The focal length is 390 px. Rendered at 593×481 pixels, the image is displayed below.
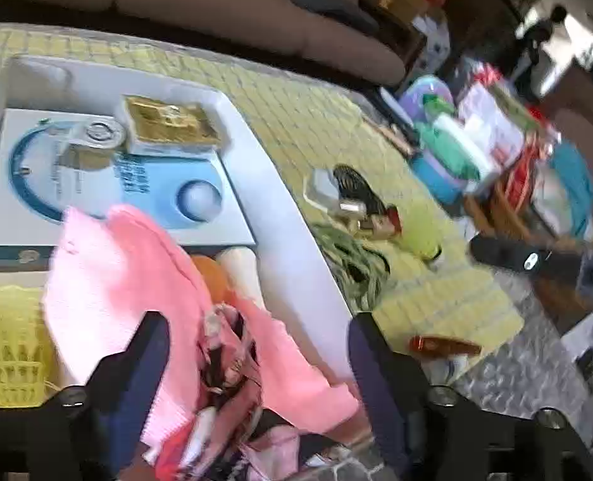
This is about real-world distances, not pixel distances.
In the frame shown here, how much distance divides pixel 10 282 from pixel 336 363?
8.15 inches

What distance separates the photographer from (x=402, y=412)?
0.074 metres

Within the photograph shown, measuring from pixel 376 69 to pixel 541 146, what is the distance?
3.005 ft

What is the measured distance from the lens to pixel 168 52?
504mm

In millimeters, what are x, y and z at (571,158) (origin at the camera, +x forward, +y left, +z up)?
(1468, -1299, 359)

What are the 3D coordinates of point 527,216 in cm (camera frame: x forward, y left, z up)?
(67.8, -46.1, 4.2)

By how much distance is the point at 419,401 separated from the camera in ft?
0.254

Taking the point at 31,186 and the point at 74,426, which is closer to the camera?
the point at 74,426

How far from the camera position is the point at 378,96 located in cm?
86.0

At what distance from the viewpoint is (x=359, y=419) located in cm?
20.4

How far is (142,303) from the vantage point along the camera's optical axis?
0.160 metres

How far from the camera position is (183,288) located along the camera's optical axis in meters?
0.195

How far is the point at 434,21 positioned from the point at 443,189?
1.919 m

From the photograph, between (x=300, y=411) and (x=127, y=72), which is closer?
(x=300, y=411)

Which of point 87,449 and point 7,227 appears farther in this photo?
point 7,227

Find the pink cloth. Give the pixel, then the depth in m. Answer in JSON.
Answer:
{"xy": [116, 282], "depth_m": 0.154}

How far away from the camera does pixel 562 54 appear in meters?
2.909

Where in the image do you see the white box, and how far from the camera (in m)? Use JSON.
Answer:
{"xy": [293, 219], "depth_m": 0.272}

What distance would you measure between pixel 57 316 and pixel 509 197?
81.5 cm
